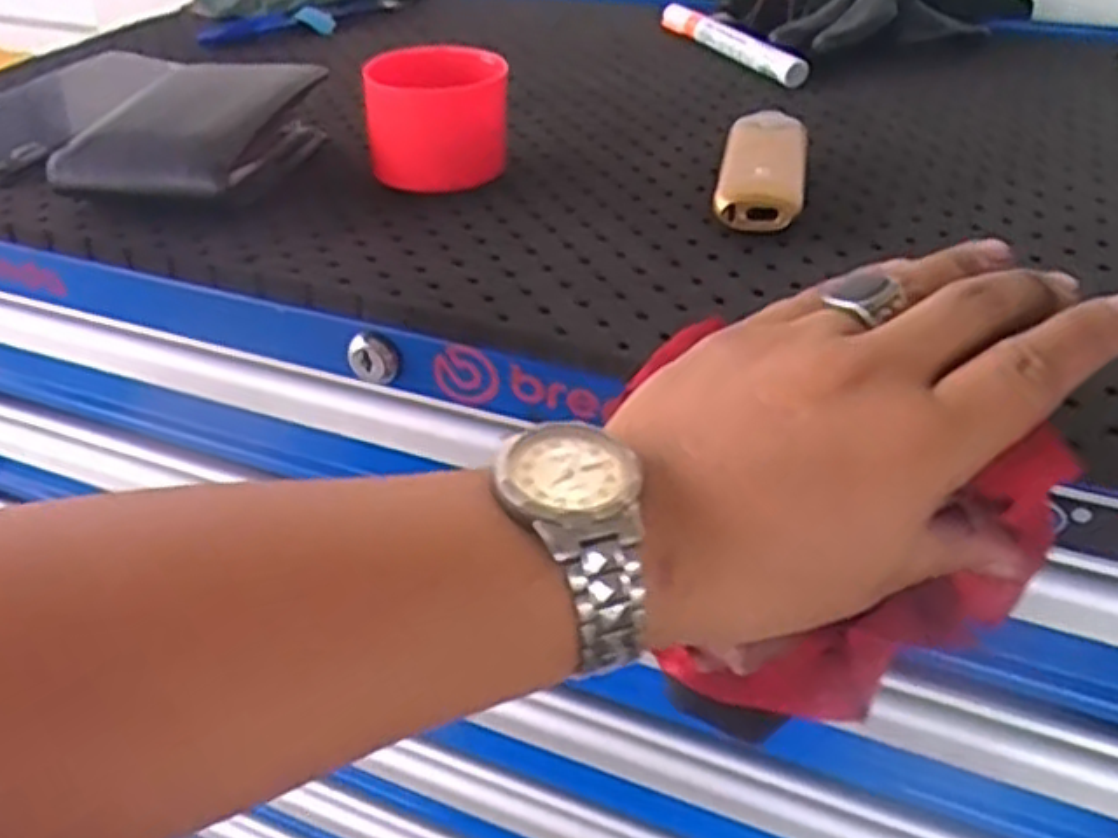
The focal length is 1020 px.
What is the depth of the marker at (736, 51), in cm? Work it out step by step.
Opposite edges: (662, 12), (807, 80)
Actual size across the line of sight ≈ 9.6 cm
Apparent size = √((807 - 662)² + (80 - 12)²) = 160 px
Depth = focal length × actual size / apparent size = 1020 × 9.6 / 160 = 61.2 cm
